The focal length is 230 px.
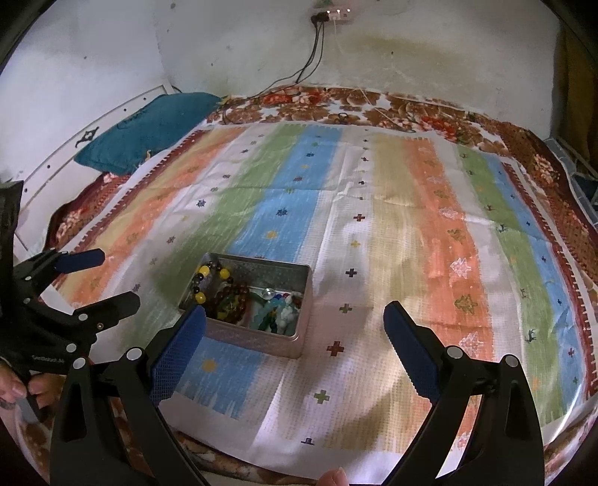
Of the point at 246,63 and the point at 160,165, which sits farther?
the point at 246,63

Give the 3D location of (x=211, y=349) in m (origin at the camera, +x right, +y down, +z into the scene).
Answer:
(-0.110, 0.133, 0.256)

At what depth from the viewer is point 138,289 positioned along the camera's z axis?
0.32 m

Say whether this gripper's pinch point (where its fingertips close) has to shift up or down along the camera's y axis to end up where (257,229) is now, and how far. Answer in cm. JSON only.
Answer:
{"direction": "up", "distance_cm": 6.2}

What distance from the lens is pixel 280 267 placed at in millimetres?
276

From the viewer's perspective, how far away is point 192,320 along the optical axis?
94 mm

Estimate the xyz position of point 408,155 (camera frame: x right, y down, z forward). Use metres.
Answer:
(0.306, -0.248, 0.556)

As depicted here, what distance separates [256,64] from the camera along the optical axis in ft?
2.75

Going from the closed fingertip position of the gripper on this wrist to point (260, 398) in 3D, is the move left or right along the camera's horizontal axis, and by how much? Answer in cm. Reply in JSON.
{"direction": "left", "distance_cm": 4.3}

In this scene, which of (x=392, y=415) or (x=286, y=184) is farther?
(x=286, y=184)

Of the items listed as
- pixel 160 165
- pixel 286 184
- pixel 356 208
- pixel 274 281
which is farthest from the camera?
pixel 160 165

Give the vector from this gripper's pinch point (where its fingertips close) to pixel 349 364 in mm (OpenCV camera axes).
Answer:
(55, 97, 97)

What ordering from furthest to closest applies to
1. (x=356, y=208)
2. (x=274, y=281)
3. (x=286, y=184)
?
(x=286, y=184)
(x=356, y=208)
(x=274, y=281)

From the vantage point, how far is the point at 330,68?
783 mm

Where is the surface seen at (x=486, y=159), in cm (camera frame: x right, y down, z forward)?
(63.0, -28.5, 54.0)

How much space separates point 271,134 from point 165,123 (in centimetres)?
47.5

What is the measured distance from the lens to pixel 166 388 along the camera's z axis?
65mm

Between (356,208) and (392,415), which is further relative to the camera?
(356,208)

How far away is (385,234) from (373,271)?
0.08m

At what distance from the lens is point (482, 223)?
1.201 feet

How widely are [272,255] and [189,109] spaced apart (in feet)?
2.90

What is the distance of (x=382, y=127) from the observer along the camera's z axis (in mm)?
691

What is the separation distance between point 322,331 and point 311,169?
1.256ft

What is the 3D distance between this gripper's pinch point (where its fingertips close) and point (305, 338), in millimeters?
145

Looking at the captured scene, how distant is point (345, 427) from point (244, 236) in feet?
1.08

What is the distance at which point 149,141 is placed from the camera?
0.67 metres

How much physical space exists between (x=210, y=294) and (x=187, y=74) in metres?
1.30
